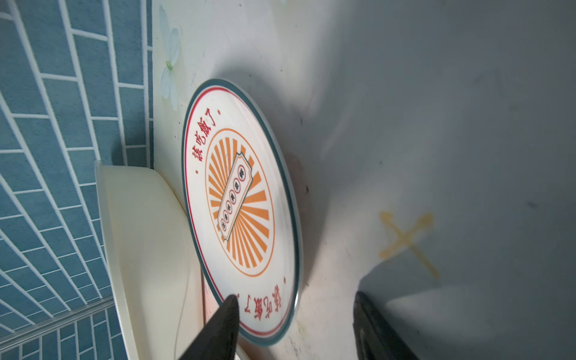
Find the distance between point (x=260, y=322) and the camera.
14.6 cm
What's the z-distance of point (x=142, y=226) from the camera?
23.8 cm
Depth of point (x=126, y=67) from the viewer?
32.5 cm
What's the depth to point (x=168, y=208)?
27.8 cm
Of point (x=184, y=98) and point (x=107, y=174), which sits deeper in the scene?
point (x=107, y=174)
What's the distance from my viewpoint to point (x=405, y=277)?
7.7 cm
Taking depth into account, what's the distance between point (x=168, y=208) and point (x=260, y=322)?
20.7 cm
